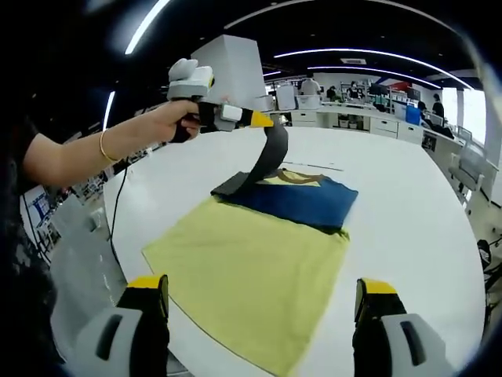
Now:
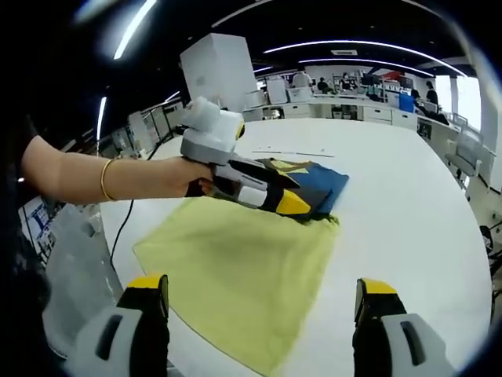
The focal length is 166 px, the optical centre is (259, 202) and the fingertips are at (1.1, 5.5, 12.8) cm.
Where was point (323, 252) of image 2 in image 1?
[334, 263]
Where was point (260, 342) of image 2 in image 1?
[273, 345]
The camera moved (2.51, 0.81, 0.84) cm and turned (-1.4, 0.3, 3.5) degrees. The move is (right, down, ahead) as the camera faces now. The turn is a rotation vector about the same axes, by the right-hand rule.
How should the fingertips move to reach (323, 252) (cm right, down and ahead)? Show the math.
Same point in image 1: (334, 263)
Lens distortion: too large to triangulate
Depth ≈ 20.9 cm
Right of the camera ≈ 8.8 cm
Down from the camera ≈ 6.8 cm
Offset = (right, down, depth) - fingertips = (8.8, 6.8, 20.9) - (1.1, 5.5, 12.8) = (7.7, 1.3, 8.1) cm
Would closing now pinch that exact spot? no
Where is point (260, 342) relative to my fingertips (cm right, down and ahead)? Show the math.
Same point in image 1: (273, 345)
Lens distortion: too large to triangulate
Depth ≈ 13.2 cm
Right of the camera ≈ 0.1 cm
Down from the camera ≈ 15.0 cm
Offset = (right, down, depth) - fingertips = (0.1, 15.0, 13.2) - (1.1, 5.5, 12.8) = (-1.0, 9.5, 0.4) cm
Would closing now pinch that exact spot? no
